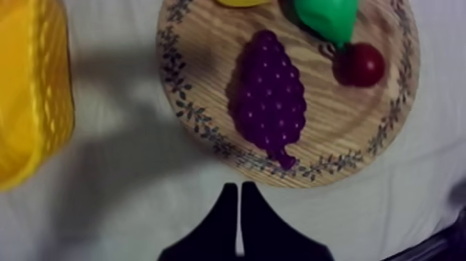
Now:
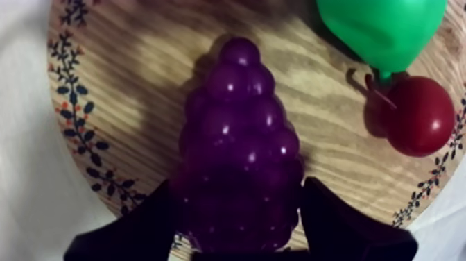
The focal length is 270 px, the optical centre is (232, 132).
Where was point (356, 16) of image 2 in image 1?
[311, 12]
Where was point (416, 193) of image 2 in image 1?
[382, 125]
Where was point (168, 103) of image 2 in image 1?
[226, 64]
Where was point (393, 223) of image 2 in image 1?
[370, 148]
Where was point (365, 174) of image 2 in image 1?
[341, 109]
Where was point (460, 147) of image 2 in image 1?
[409, 93]
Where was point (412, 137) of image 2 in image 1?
[357, 71]
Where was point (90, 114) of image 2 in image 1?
[182, 69]
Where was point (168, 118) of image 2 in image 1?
[226, 72]
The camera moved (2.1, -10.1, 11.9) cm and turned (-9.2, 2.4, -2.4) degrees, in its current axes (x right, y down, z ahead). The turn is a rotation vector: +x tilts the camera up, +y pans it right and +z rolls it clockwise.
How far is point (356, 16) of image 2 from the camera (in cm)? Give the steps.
In image 1: (311, 12)
Lens distortion: too large to triangulate
Depth by eye ≈ 9.7 cm
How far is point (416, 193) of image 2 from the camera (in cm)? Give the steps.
In image 1: (382, 125)
Lens distortion: too large to triangulate
Depth by eye ≈ 18.4 cm
